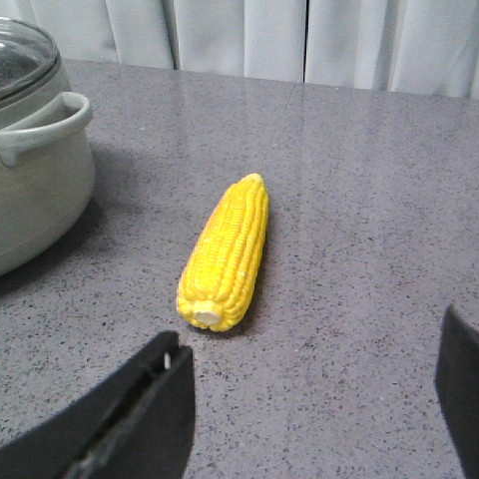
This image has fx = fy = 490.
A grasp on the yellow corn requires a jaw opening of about 2 inches.
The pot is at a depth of 14 inches.
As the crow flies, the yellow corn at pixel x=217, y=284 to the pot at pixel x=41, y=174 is 6 inches.
